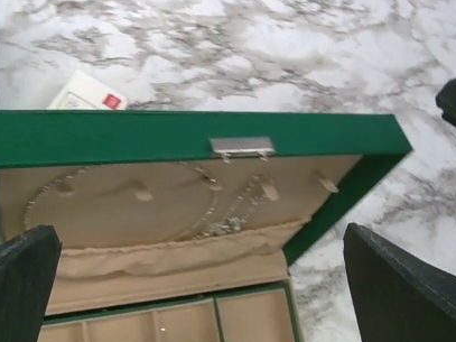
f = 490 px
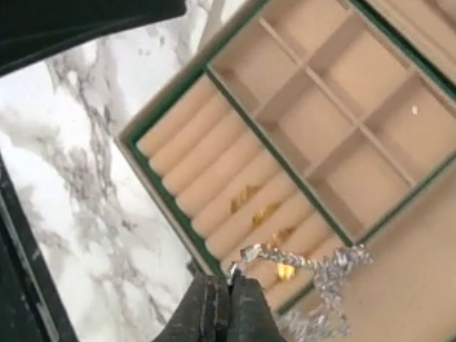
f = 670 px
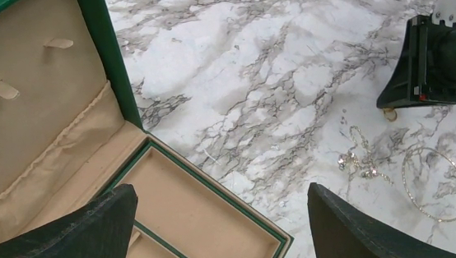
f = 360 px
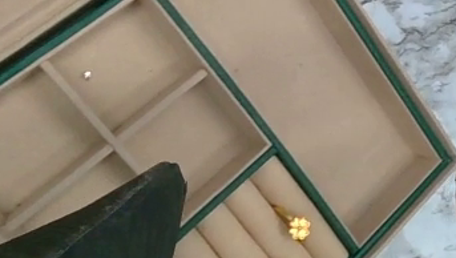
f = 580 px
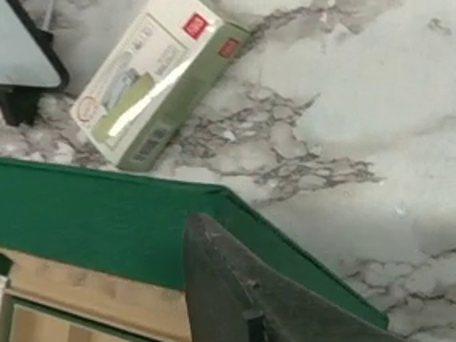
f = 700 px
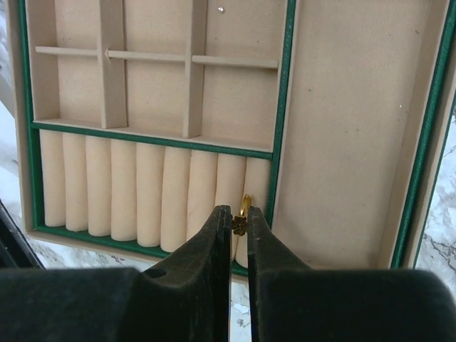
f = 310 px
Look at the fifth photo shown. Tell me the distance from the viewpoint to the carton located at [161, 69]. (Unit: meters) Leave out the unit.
0.412

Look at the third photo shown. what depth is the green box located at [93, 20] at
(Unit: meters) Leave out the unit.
0.234

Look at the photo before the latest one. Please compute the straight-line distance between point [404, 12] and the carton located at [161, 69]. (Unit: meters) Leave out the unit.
0.136

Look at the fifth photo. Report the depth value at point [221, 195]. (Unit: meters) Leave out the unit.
0.184

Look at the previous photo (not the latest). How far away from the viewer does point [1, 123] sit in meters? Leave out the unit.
0.518

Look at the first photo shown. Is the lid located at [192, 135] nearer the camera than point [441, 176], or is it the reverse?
lid located at [192, 135]

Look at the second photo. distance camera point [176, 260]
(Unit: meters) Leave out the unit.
0.449

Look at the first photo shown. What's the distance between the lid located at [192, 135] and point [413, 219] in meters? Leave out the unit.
0.418

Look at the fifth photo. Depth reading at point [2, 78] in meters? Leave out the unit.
0.482

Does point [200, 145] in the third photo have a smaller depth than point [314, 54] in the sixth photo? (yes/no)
No.

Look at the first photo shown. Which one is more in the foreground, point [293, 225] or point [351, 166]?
point [351, 166]

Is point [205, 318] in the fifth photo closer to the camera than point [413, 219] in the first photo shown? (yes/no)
Yes.

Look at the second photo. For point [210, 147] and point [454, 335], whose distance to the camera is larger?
point [210, 147]

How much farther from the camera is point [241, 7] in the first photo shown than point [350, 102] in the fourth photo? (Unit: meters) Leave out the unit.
0.290

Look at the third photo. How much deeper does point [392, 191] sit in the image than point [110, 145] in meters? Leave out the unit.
0.126

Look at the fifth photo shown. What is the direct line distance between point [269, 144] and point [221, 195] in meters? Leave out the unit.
0.232

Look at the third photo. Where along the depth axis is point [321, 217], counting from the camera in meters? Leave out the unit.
0.124

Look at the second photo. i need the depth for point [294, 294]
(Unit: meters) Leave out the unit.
0.341

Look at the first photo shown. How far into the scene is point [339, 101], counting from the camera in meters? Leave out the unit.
0.582

